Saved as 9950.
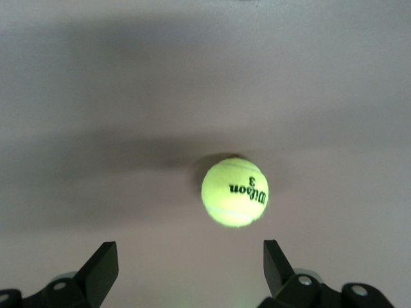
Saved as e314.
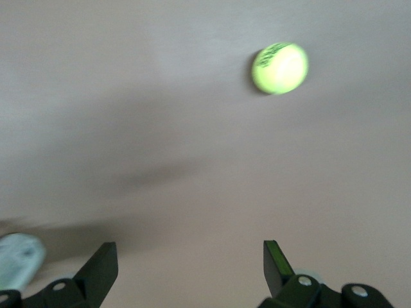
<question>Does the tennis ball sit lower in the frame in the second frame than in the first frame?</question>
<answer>no</answer>
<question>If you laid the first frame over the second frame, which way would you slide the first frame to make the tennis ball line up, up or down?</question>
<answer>up</answer>
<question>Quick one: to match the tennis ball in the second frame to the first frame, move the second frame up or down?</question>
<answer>down</answer>
